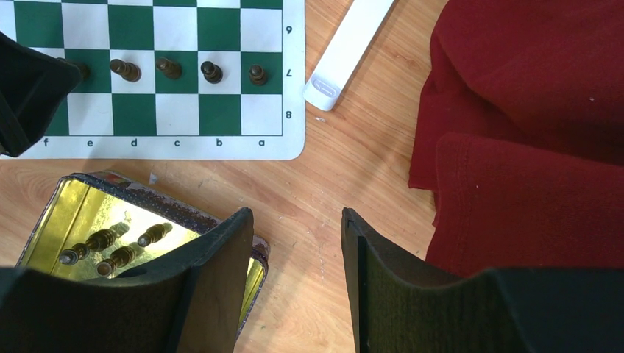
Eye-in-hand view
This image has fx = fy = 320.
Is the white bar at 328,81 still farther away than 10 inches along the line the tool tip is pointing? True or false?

false

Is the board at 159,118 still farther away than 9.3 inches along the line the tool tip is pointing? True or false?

false

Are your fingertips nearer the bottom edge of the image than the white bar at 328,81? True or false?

true

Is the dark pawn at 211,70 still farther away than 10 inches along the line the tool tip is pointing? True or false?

false

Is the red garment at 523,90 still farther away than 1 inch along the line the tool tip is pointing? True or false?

true

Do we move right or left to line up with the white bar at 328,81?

right

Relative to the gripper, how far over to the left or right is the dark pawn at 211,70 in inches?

left: 2.9

